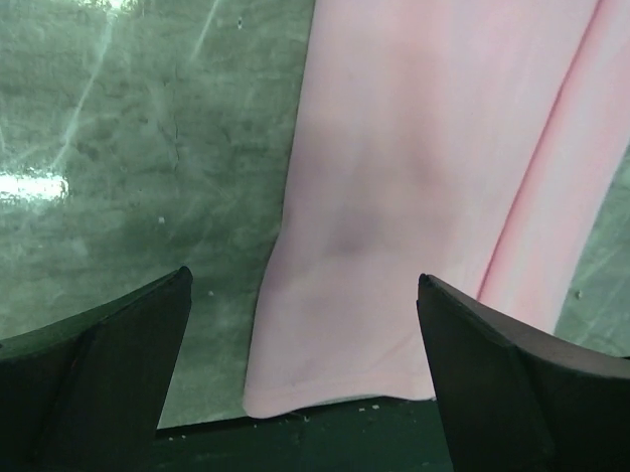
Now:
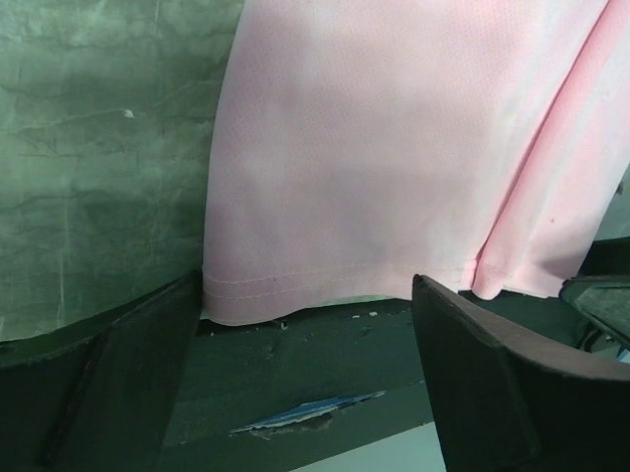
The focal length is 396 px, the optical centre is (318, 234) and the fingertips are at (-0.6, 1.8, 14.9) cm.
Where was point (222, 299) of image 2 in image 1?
[257, 401]
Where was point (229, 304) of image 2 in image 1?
[262, 403]
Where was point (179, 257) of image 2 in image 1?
[235, 373]
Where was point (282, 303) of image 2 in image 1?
[299, 401]
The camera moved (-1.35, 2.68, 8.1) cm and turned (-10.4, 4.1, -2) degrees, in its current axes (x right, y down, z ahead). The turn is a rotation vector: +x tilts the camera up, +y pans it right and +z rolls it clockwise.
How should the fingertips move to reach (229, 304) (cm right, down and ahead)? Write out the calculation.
Same point in image 1: (262, 403)
Lens distortion: small, but the parallax is too slight for a reliable depth
Depth by eye ≈ 15.2 cm
Right of the camera = (x - centre x) × depth / focal length = (229 - 318) × 15.2 / 396 = -3.4 cm
Down from the camera = (y - centre y) × depth / focal length = (304 - 234) × 15.2 / 396 = 2.7 cm
From the fingertips = (right, down, depth) - fingertips = (-3.4, 2.7, 15.2) - (-0.6, 1.8, 14.9) = (-2.8, 0.9, 0.3) cm
Between the fingers? maybe
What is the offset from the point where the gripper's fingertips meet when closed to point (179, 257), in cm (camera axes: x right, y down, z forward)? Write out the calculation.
Same point in image 1: (235, 373)
Lens distortion: small
With the camera's turn undone = (235, 373) rotated by (10.4, -4.1, 2) degrees = (206, 295)
Parallax in y = 295 - 257 = 38 px
Pixels from centre = 295 - 234 = 61 px
Depth = (focal length × move down - pixels from centre × move ahead) / parallax = (396 × 2.68 - 61 × 8.1) / 38 = (1061.28 - 494.1) / 38 = 567.18 / 38 = 14.9 cm
Right of the camera = (x - centre x) × depth / focal length = (179 - 318) × 14.9 / 396 = -5.2 cm
Down from the camera = (y - centre y) × depth / focal length = (257 - 234) × 14.9 / 396 = 0.9 cm
From the fingertips = (right, down, depth) - fingertips = (-5.2, 0.9, 14.9) - (-0.6, 1.8, 14.9) = (-4.6, -0.9, 0.0) cm
Between the fingers? maybe
